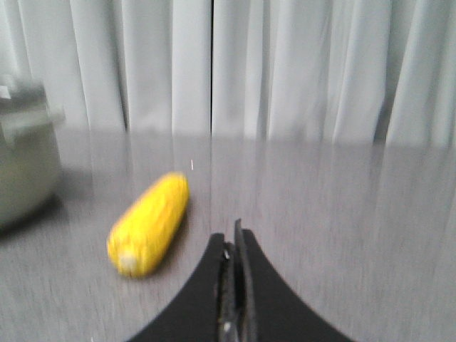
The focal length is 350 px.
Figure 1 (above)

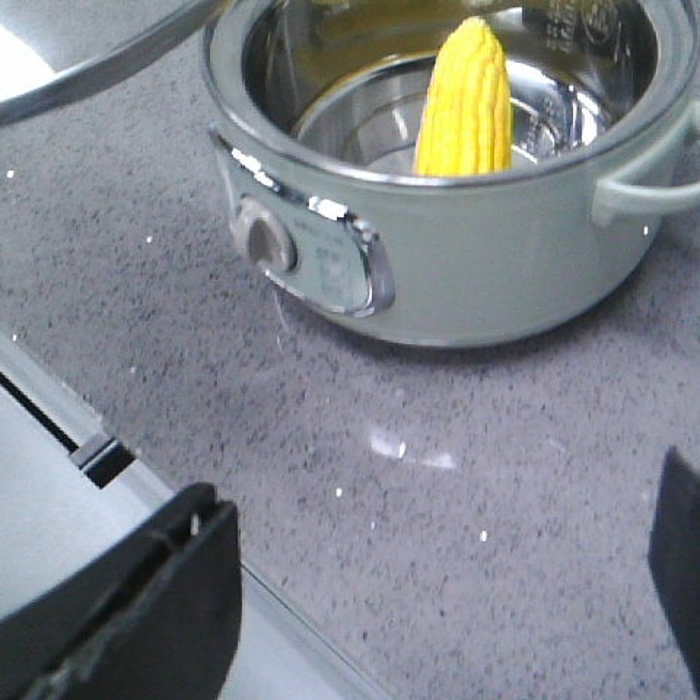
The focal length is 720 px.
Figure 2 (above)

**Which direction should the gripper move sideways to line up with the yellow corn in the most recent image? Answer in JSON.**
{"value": "right"}

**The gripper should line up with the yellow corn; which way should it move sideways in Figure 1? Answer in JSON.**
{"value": "left"}

